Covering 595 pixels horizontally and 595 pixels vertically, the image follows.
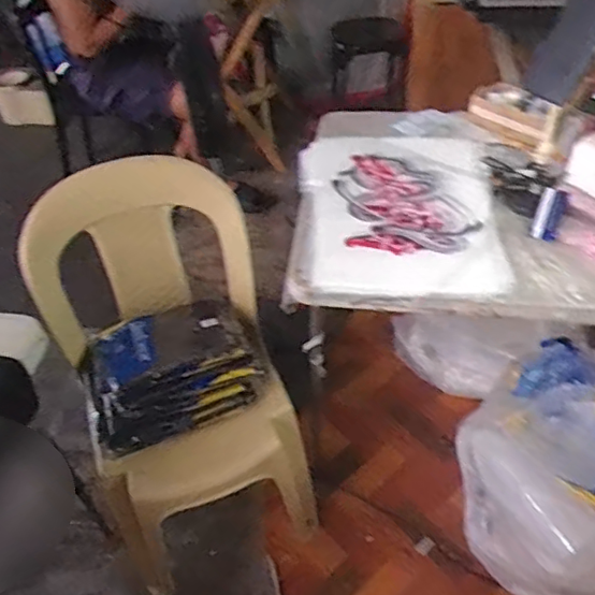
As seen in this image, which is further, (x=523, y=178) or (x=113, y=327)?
(x=113, y=327)

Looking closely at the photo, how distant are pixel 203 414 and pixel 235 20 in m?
1.610

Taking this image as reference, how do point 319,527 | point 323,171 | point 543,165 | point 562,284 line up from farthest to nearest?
point 319,527, point 323,171, point 543,165, point 562,284

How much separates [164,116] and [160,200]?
1500mm

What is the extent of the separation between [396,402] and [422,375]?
0.447 ft

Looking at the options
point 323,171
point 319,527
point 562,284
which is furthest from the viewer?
point 319,527

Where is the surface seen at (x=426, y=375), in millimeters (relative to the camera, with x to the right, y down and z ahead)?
(392, 236, 1862)

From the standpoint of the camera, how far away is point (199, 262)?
239.0 centimetres

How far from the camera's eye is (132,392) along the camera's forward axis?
1.138 m

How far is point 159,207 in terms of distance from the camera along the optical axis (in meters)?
1.319

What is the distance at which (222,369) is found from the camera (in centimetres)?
118.2

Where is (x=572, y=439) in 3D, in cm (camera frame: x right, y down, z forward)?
(52.9, 27.3, 118.1)

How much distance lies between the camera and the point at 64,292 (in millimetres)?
1387

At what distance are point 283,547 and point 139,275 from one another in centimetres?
75.2

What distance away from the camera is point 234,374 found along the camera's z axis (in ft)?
3.928

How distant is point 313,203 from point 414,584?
94.7cm

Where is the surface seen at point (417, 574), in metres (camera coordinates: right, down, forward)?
(0.289, 0.668, 1.488)

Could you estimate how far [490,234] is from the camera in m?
1.139

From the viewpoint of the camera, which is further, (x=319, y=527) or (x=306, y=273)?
(x=319, y=527)

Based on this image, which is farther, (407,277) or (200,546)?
(200,546)

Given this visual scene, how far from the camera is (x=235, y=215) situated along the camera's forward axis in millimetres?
1384

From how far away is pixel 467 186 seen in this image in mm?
1244

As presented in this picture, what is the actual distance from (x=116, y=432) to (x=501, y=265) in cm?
77.1
